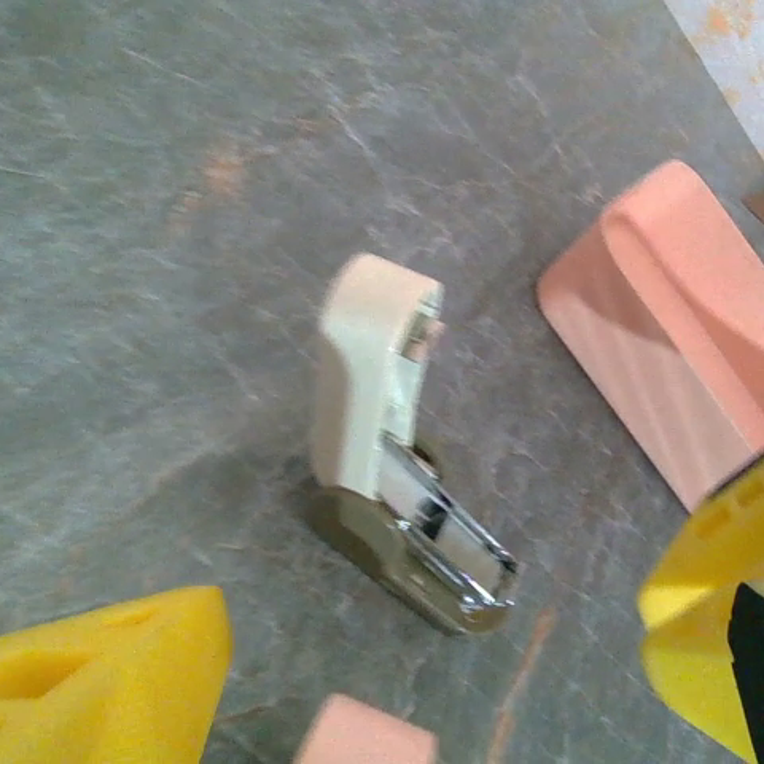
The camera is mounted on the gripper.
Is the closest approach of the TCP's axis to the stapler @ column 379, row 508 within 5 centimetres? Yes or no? Yes.
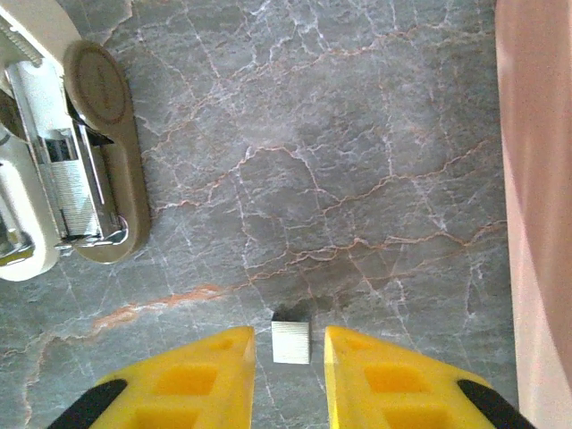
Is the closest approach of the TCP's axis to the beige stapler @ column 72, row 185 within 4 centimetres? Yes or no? No.
